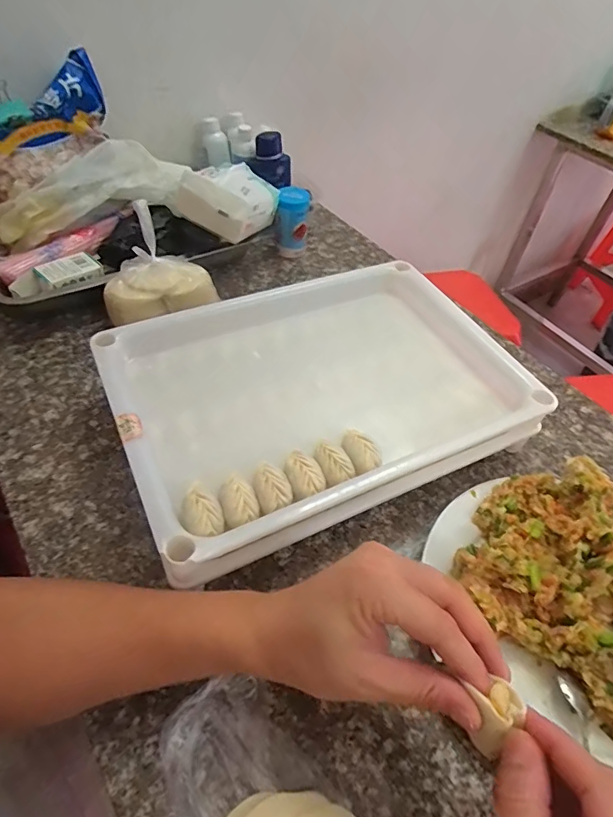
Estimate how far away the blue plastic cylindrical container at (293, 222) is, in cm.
69.6
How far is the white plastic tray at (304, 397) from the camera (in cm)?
47.0
